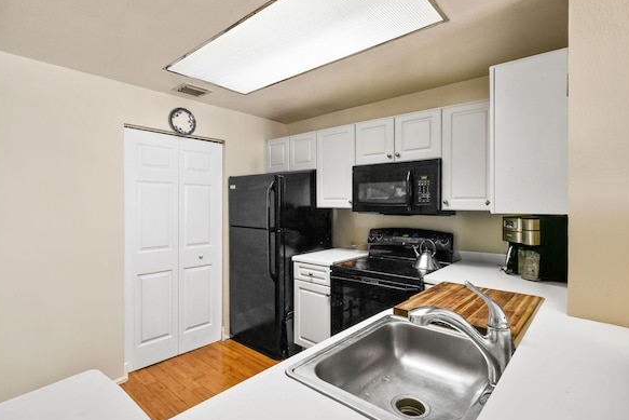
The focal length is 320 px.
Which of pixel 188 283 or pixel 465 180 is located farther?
pixel 188 283

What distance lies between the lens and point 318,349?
3.34ft

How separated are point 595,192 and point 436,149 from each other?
1.27 m

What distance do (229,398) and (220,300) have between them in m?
2.62

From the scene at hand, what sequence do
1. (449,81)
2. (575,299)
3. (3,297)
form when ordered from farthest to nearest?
(449,81) → (3,297) → (575,299)

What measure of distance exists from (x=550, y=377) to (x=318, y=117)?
316cm

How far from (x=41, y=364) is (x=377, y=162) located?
112 inches

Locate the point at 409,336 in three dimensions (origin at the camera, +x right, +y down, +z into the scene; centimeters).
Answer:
(38, 51, 127)

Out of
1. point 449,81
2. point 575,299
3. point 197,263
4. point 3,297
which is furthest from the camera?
point 197,263

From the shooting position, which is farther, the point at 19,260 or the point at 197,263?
the point at 197,263

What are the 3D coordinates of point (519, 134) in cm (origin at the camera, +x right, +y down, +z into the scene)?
(115, -42, 180)

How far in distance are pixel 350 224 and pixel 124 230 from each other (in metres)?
2.04

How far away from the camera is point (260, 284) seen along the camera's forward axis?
289cm

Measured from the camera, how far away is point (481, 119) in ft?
7.14

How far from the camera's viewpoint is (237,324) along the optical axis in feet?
10.3

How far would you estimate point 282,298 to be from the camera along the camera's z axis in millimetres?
2787

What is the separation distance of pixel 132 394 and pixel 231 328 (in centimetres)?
104

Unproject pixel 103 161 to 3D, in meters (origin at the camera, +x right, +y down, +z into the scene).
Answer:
(-1.61, -0.37, 2.44)

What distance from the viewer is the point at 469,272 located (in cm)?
213

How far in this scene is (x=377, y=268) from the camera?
93.6 inches

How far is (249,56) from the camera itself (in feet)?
6.85

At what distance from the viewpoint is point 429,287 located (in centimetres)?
189
